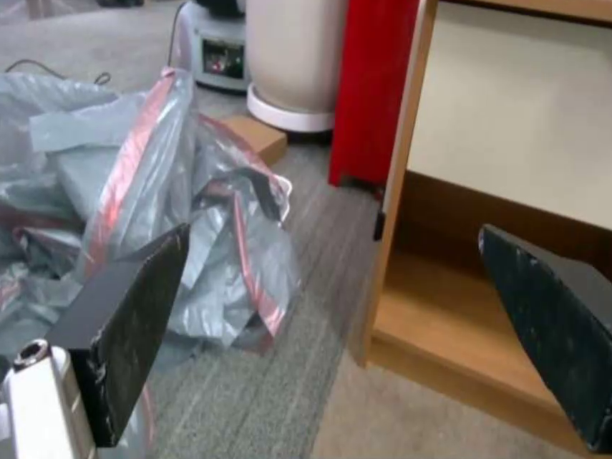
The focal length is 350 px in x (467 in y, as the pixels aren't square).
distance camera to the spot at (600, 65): 32.6 centimeters
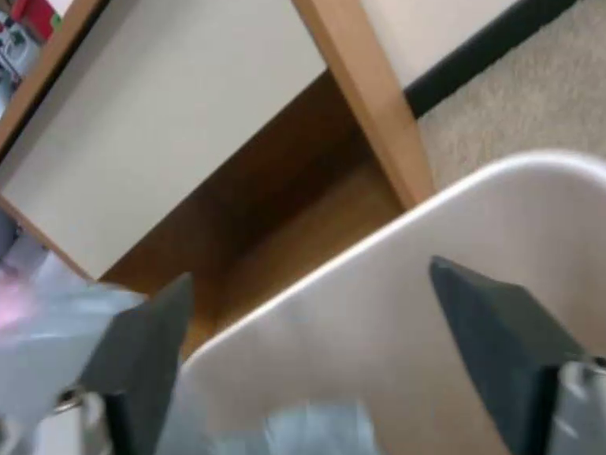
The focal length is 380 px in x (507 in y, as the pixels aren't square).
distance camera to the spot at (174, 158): 39.6 centimeters
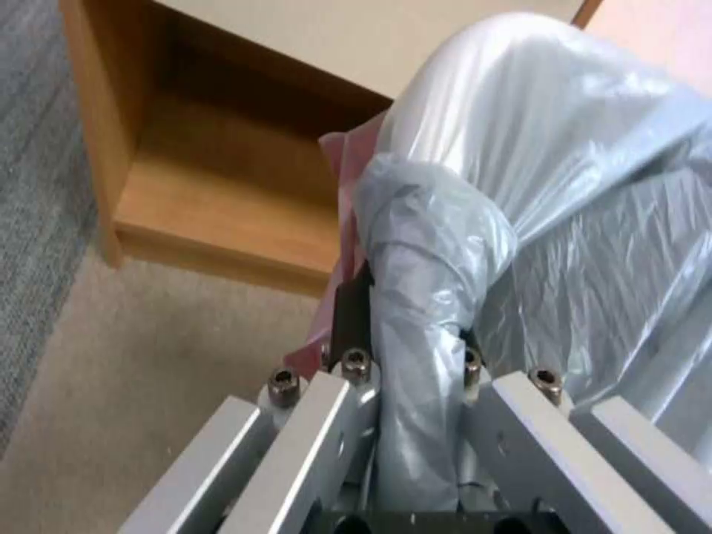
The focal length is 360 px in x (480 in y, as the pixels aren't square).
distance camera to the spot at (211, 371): 44.4 centimeters
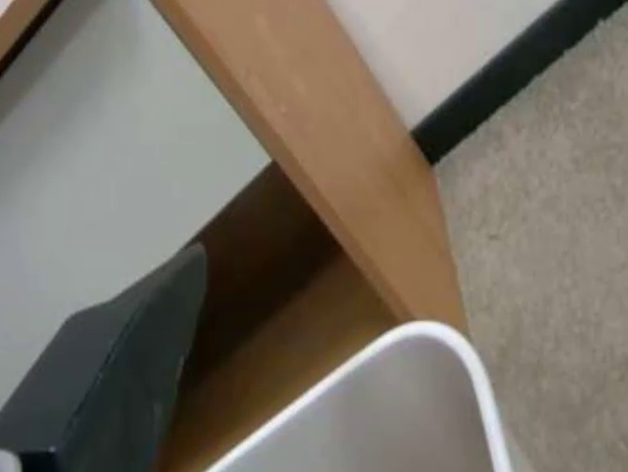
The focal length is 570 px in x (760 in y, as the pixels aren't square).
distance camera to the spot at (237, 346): 79.2 centimeters
